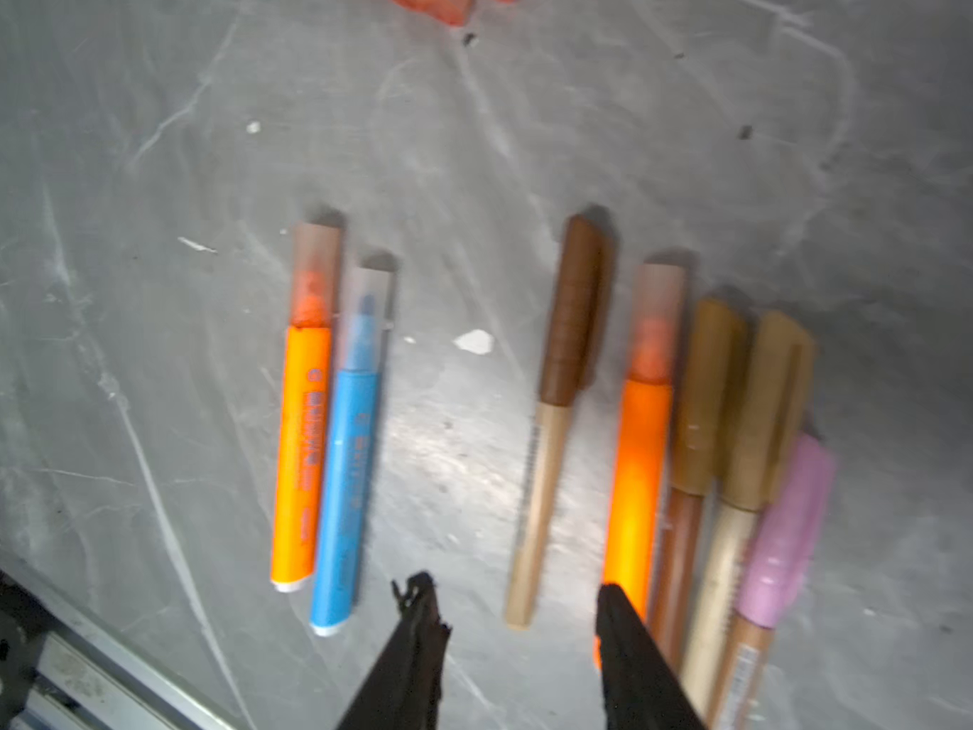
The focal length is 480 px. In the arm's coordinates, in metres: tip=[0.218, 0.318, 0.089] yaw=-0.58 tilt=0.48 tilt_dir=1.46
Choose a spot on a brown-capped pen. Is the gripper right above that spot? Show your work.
Brown-capped pen: pixel (555, 404)
Going straight down, the gripper lands at: (555, 489)
Error right in the picture ≈ 0.000 m
Error up in the picture ≈ 0.027 m
Picture right, in the arm's axes = (cos(yaw), sin(yaw)) = (cos(-0.58), sin(-0.58)) = (0.836, -0.548)
Picture up, in the arm's axes = (-sin(yaw), cos(yaw)) = (0.548, 0.836)
Move = error right × picture right + error up × picture up = 0.000 × (0.836, -0.548) + 0.027 × (0.548, 0.836) = (0.015, 0.023) m
New position = tip + move = (0.218, 0.318) + (0.015, 0.023) = (0.233, 0.341) m
Distance to move = √(0.015² + 0.023²) = 0.027 m
Lined up (within 0.02 m)? 0.027 ≥ 0.02, so no
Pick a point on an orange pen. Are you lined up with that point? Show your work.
Orange pen: pixel (301, 455)
Going straight down, the gripper lands at: (555, 489)
Error right in the picture ≈ -0.096 m
Error up in the picture ≈ 0.005 m
Picture right, in the arm's axes = (cos(yaw), sin(yaw)) = (cos(-0.58), sin(-0.58)) = (0.836, -0.548)
Picture up, in the arm's axes = (-sin(yaw), cos(yaw)) = (0.548, 0.836)
Move = error right × picture right + error up × picture up = -0.096 × (0.836, -0.548) + 0.005 × (0.548, 0.836) = (-0.078, 0.057) m
New position = tip + move = (0.218, 0.318) + (-0.078, 0.057) = (0.140, 0.375) m
Distance to move = √((-0.078)² + 0.057²) = 0.097 m
Lined up (within 0.02 m)? 0.097 ≥ 0.02, so no
